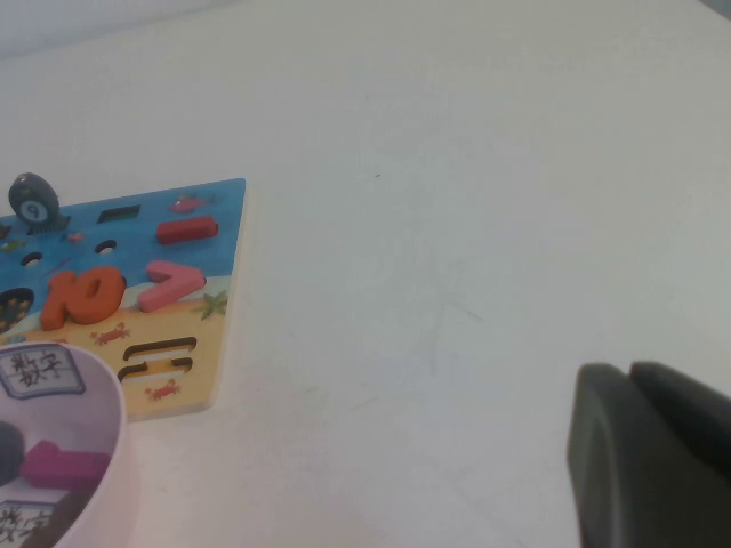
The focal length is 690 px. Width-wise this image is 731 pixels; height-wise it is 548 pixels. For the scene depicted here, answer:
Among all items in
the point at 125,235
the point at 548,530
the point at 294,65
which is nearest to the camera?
the point at 548,530

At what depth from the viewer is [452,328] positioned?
1.041ft

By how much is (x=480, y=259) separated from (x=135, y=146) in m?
0.296

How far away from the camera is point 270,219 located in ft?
1.360

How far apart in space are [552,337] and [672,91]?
221mm

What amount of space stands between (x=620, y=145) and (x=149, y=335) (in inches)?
11.06

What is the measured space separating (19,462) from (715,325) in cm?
30.0

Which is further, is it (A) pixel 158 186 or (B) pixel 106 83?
(B) pixel 106 83

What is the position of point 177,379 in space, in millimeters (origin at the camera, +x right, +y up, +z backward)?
(-84, -46, -326)

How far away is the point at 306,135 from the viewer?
0.482m

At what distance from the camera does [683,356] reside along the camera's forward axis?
0.903 feet

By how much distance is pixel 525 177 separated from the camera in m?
0.393

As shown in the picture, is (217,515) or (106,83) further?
(106,83)

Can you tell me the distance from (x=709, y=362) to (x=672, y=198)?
0.113 meters

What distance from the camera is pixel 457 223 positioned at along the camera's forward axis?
0.375 m

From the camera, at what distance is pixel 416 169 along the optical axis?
16.70 inches

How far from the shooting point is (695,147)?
382mm

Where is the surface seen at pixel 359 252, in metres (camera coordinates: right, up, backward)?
(0.002, 0.016, -0.374)

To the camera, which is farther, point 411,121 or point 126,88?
point 126,88

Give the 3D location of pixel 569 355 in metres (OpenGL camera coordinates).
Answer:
(0.089, -0.031, -0.290)

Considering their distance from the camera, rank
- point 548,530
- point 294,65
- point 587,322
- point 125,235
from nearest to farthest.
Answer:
point 548,530 → point 587,322 → point 125,235 → point 294,65

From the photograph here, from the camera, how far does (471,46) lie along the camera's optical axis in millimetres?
531

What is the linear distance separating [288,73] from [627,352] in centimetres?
37.7
